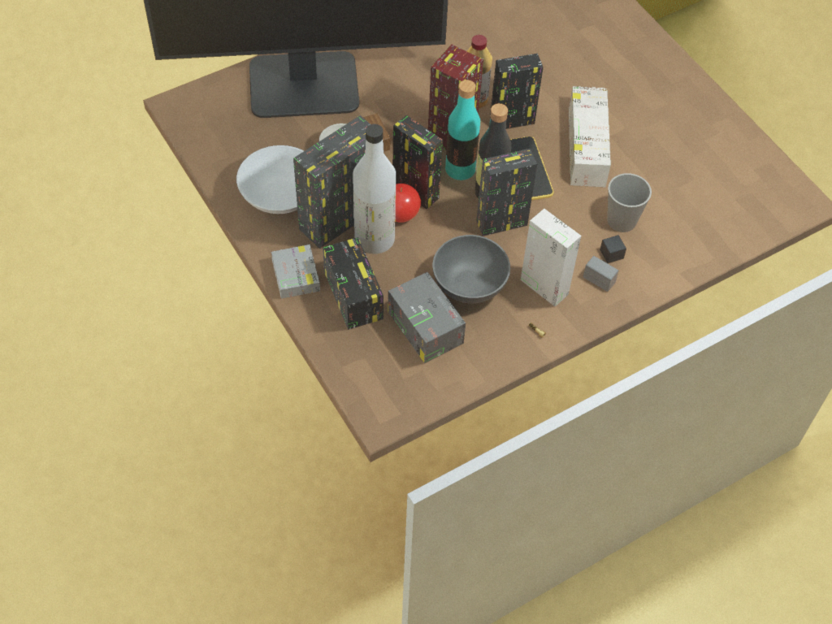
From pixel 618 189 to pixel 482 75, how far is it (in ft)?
1.19

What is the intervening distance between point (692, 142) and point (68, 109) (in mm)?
1817

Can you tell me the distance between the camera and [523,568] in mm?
2563

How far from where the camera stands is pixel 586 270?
2351mm

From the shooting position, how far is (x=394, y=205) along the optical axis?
2315mm

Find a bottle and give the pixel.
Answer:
[463, 135]

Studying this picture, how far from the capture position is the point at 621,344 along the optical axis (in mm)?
3148

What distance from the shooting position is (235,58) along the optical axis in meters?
3.66

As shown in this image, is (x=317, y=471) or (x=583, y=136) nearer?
(x=583, y=136)

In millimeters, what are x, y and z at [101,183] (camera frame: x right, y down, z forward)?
(-836, -343, 3391)

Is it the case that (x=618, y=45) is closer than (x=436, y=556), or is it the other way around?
(x=436, y=556)

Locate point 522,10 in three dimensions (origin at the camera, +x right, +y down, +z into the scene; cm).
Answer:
(23.0, -65.4, 276.5)

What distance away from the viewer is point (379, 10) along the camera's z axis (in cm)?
246.9

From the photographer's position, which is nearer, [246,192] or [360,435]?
[360,435]

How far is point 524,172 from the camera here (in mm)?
2295

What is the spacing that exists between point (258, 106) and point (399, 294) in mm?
579

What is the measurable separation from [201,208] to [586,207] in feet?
4.14

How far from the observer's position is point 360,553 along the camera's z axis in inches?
111.15
